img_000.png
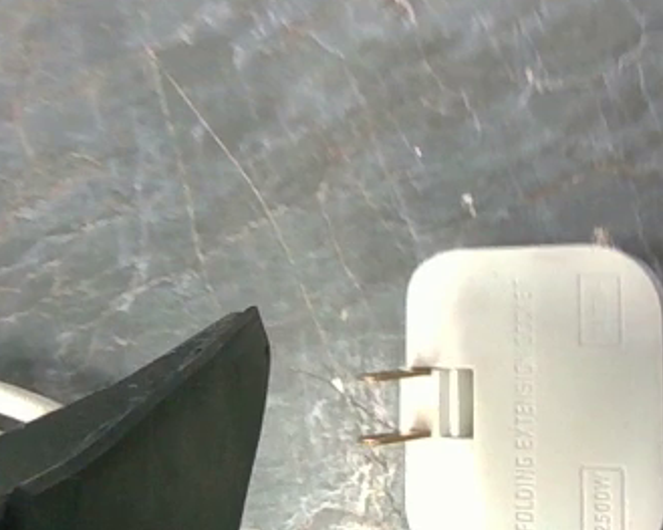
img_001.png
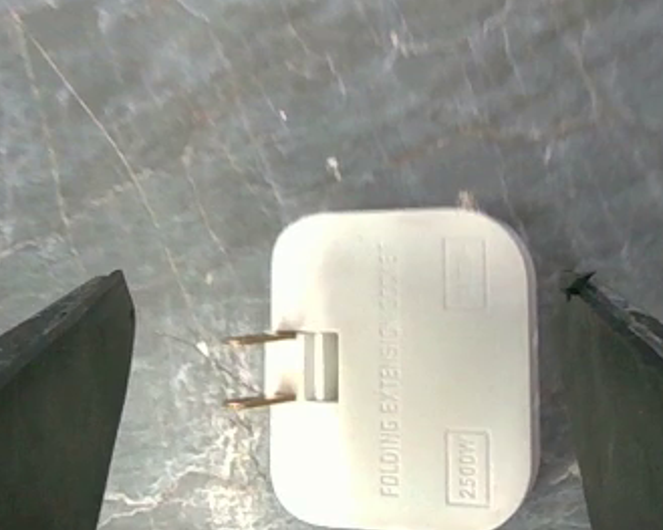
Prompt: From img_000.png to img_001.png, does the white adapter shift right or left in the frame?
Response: left

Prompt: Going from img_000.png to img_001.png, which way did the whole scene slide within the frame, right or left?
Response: left

